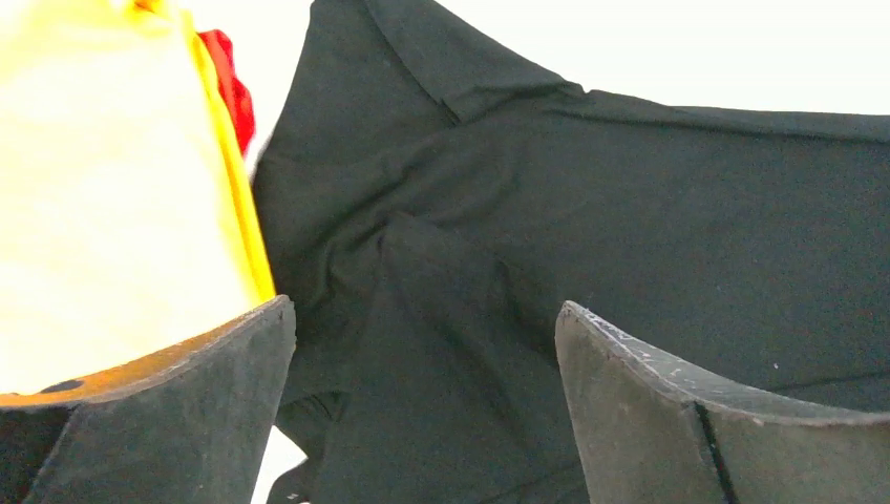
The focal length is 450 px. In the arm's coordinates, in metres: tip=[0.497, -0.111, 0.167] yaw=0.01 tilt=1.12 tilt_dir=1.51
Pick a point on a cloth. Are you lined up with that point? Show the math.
Cloth: at (480, 193)
Going straight down, the gripper lands at: (402, 332)
Gap right in the picture ≈ 0.050 m
Gap up in the picture ≈ 0.094 m
Picture right, in the arm's axes = (cos(yaw), sin(yaw)) = (cos(0.01), sin(0.01)) = (1.000, 0.010)
Picture up, in the arm's axes = (-sin(yaw), cos(yaw)) = (-0.010, 1.000)
Move = gap right × picture right + gap up × picture up = 0.050 × (1.000, 0.010) + 0.094 × (-0.010, 1.000) = (0.049, 0.095) m
Target = tip + move = (0.497, -0.111) + (0.049, 0.095) = (0.546, -0.016) m
Length of the move = √(0.049² + 0.095²) = 0.107 m
Lined up (within 0.02 m)? 0.107 ≥ 0.02, so no
